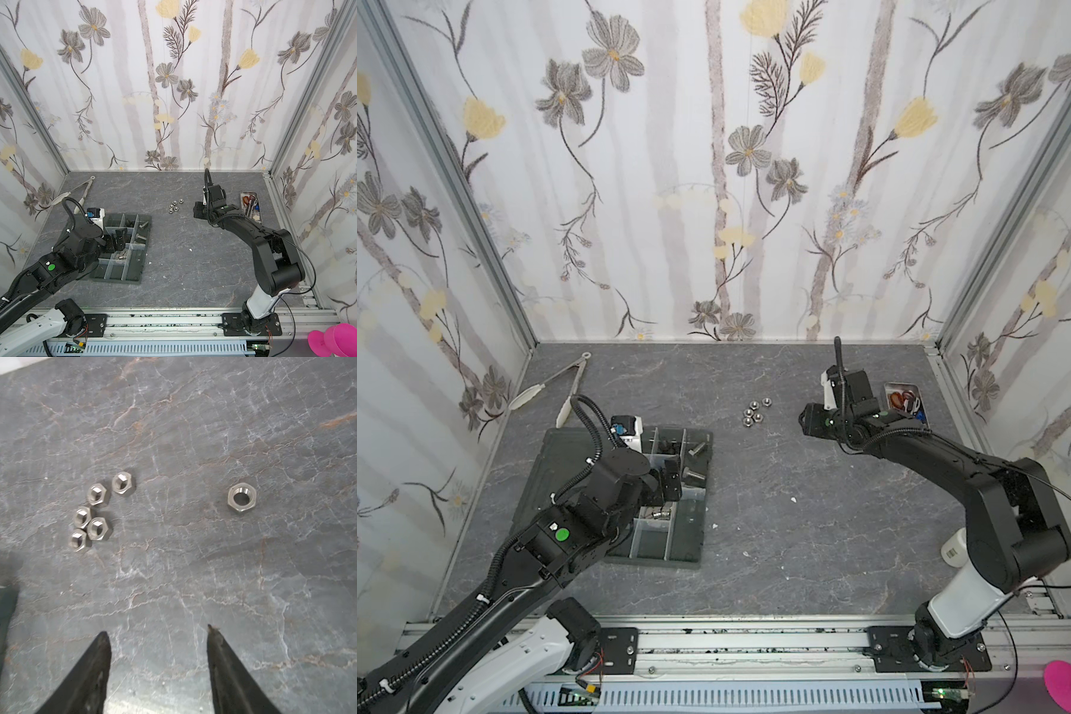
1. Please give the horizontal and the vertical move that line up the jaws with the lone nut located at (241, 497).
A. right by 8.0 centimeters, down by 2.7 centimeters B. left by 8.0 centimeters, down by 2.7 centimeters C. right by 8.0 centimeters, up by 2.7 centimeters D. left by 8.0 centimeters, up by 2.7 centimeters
C
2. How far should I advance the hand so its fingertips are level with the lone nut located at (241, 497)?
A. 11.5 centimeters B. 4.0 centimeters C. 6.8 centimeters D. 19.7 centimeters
A
